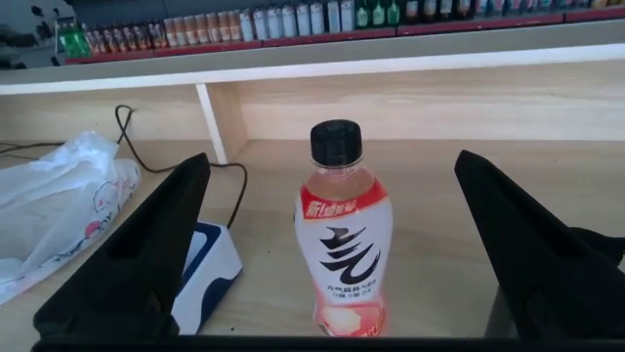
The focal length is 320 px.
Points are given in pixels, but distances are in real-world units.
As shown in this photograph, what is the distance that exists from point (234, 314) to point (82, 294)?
0.291 m

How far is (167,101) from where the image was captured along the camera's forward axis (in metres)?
0.653

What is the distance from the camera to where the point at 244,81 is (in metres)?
0.600

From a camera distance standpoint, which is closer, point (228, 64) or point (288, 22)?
point (228, 64)

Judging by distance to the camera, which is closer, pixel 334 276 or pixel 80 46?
pixel 334 276

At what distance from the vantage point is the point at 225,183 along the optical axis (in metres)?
0.541

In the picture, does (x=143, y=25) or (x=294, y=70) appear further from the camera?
(x=143, y=25)

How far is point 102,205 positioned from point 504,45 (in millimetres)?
597

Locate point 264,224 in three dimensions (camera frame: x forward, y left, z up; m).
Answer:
(0.443, 0.067, -0.065)

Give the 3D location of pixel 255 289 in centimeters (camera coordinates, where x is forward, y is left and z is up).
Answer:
(35.4, 6.3, -12.4)

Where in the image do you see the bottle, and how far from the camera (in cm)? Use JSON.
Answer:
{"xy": [342, 265], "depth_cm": 19.3}

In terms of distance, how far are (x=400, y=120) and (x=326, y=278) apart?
0.429m

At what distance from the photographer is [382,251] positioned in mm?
200

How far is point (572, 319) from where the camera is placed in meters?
0.068

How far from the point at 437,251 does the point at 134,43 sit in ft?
8.025

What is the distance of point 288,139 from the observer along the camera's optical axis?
64.9cm

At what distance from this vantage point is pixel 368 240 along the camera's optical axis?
185 millimetres

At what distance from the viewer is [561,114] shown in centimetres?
50.8
